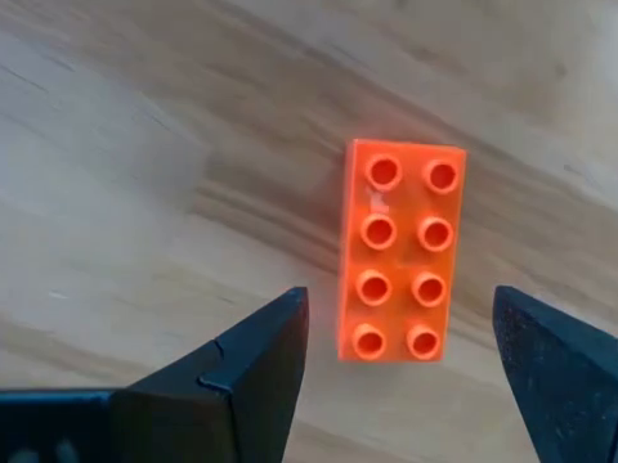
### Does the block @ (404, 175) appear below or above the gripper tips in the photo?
Above.

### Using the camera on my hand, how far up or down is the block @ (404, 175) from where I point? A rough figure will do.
Up by 0.03 metres.

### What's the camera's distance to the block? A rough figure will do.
Approximately 0.11 metres.

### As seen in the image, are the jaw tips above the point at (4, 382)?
Yes.

